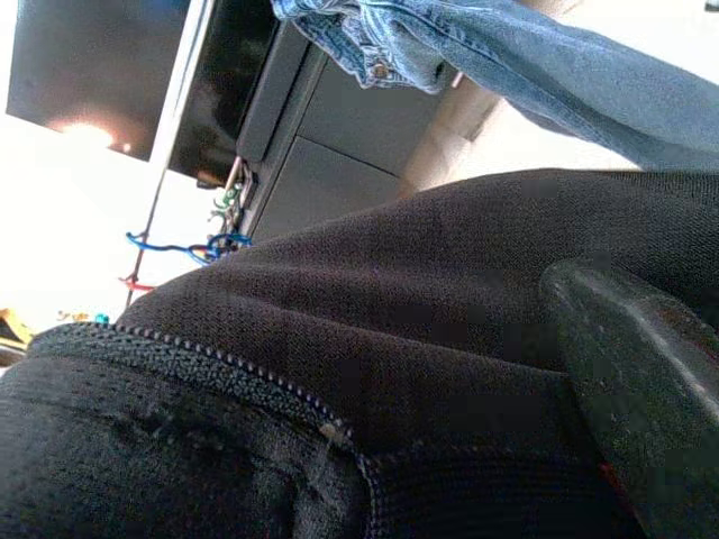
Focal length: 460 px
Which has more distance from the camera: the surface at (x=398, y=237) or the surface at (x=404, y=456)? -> surface at (x=398, y=237)
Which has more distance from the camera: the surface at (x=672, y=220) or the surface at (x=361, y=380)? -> surface at (x=672, y=220)
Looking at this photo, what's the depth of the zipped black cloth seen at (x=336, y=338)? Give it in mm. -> 70
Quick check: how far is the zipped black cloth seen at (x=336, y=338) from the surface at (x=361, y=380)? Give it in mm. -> 7
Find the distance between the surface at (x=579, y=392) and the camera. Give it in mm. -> 79
